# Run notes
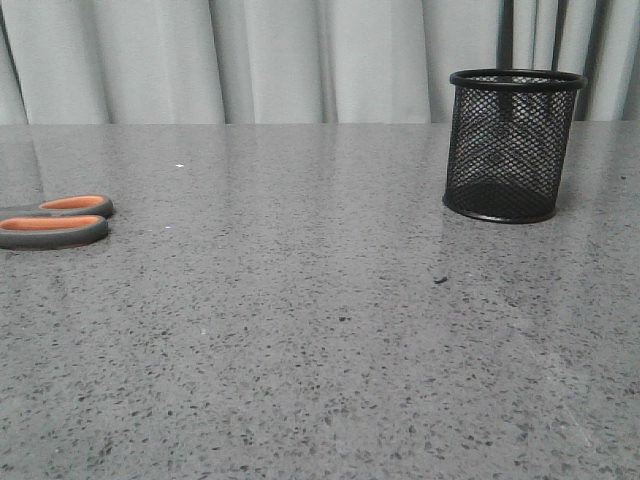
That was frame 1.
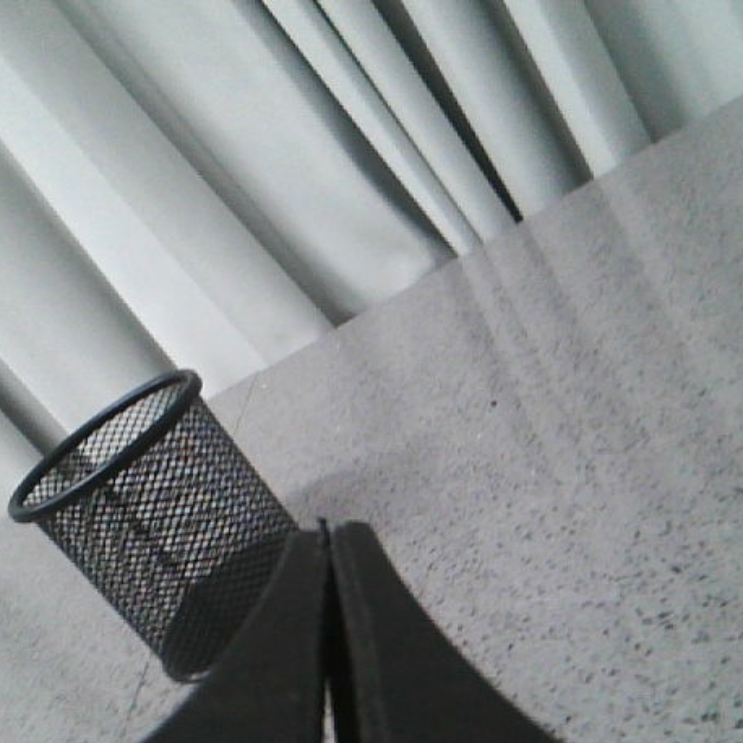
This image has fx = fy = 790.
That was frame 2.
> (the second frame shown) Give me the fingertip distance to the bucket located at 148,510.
0.181 m
